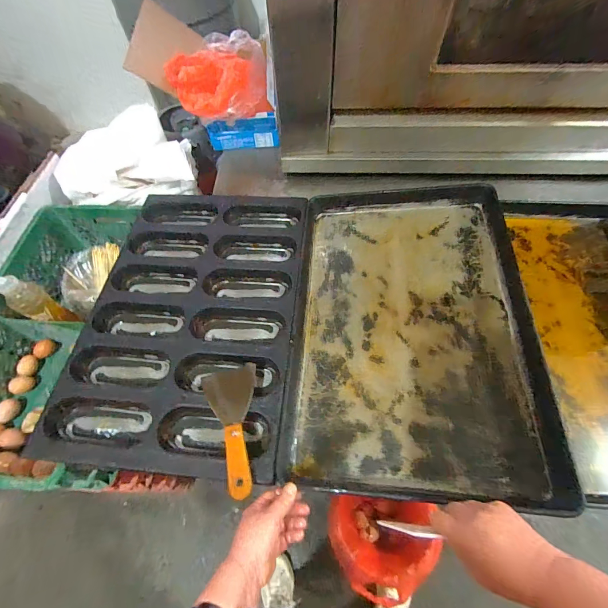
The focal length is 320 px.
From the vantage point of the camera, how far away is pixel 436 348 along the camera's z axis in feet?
1.908

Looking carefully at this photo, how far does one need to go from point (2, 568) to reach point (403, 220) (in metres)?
1.658

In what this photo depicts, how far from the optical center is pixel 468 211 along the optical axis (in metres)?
0.710

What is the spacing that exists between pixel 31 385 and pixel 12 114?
6.018 ft

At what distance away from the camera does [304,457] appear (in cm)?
52.6

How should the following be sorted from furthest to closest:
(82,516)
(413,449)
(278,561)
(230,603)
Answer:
1. (82,516)
2. (278,561)
3. (413,449)
4. (230,603)

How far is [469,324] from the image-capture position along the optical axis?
59.1 cm

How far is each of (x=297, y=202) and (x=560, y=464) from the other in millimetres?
690

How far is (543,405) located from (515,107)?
73.4 centimetres

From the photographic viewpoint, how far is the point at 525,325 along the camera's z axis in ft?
1.827

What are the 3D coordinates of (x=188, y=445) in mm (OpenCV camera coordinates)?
(-197, 239, 548)

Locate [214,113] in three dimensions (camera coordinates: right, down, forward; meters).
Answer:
(-0.234, -0.497, 0.842)

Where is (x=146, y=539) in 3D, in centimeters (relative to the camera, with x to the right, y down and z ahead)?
(-56.0, 83.7, 114.7)

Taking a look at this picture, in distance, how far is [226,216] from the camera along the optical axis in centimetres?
80.2

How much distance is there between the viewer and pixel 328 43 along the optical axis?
0.641 m

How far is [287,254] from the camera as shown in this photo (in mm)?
730

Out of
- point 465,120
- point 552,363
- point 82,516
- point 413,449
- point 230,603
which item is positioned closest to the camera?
point 230,603

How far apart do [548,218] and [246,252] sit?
0.714 metres

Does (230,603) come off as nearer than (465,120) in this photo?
Yes

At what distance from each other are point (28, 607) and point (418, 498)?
4.542 ft

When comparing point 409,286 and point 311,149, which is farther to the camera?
point 311,149

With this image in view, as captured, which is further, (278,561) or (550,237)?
(278,561)

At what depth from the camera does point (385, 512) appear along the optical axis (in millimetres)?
1059
